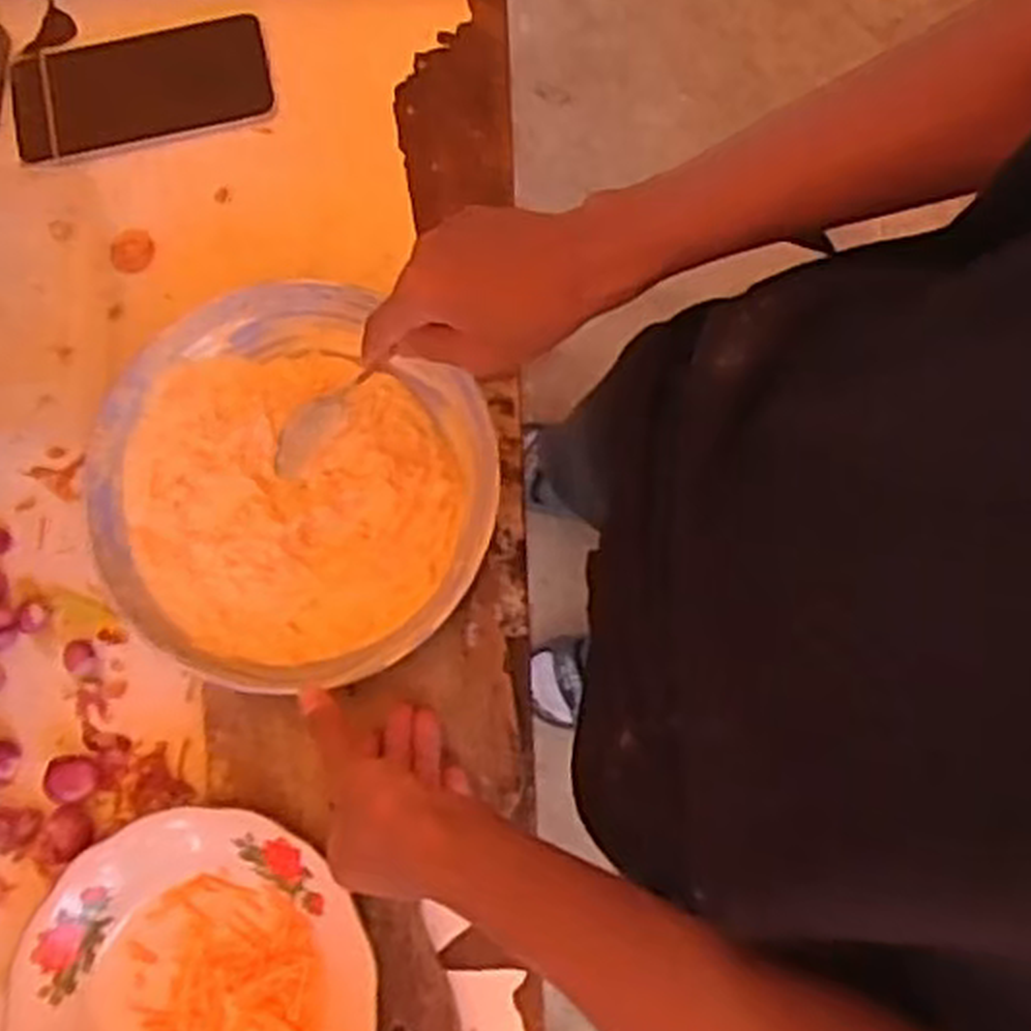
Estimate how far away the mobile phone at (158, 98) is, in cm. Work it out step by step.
Edge pixels: (11, 112), (269, 68)
True span across the line of sight: about 16.8 cm
Apparent span = sqrt((269 - 11)^2 + (112 - 68)^2) = 262 px
Focal length: about 1090 px
Distance from the camera = focal length * true span / apparent span = 1090 * 16.8 / 262 = 69.9 cm
